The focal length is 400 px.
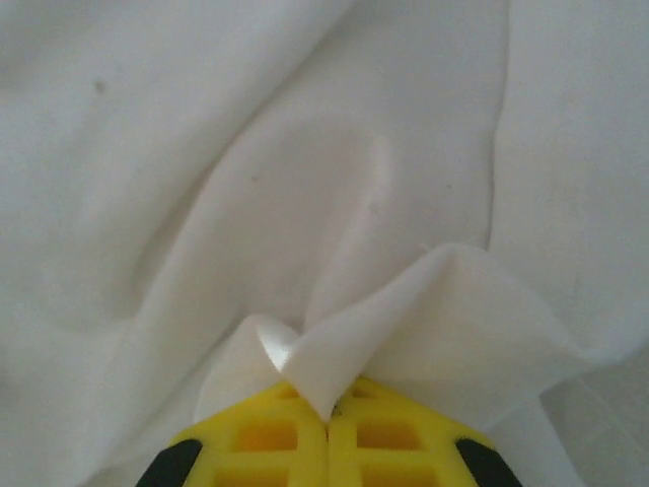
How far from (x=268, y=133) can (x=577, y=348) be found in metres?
0.09

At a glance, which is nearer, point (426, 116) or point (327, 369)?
point (327, 369)

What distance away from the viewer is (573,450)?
0.327 ft

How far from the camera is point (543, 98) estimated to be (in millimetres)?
98

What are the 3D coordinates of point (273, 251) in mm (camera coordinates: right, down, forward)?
(-13, 2, 111)

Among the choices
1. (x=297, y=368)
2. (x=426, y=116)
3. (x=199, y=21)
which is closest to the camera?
(x=297, y=368)

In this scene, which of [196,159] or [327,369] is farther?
[196,159]

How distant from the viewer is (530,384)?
0.09 meters

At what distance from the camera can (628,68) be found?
0.301 feet

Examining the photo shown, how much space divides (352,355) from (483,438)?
3.0cm

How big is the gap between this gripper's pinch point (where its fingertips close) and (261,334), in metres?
0.02

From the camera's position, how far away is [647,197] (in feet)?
0.30

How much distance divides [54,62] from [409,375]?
6.35 inches

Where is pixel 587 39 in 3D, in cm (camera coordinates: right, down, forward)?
(6.4, -4.9, 9.4)

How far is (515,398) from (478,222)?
0.141 feet

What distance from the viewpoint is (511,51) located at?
10.0 centimetres

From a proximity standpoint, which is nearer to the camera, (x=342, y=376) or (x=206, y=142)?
(x=342, y=376)

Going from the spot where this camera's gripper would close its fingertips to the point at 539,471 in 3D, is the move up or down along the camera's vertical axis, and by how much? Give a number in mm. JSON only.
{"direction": "down", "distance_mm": 19}

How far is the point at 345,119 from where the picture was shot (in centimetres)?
10.4

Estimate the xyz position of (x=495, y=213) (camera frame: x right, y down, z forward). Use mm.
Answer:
(44, -8, 101)

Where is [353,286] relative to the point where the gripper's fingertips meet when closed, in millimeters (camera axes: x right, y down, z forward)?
(7, -25, 7)

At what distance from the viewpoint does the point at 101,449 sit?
11.9cm

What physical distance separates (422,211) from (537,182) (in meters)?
0.03

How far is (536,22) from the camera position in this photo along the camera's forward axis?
98mm

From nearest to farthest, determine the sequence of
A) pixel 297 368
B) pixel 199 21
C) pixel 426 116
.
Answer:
1. pixel 297 368
2. pixel 426 116
3. pixel 199 21

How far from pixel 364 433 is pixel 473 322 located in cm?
3.6

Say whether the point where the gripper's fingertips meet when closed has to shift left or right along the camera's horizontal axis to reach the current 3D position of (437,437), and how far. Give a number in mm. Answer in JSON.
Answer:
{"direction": "right", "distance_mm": 17}
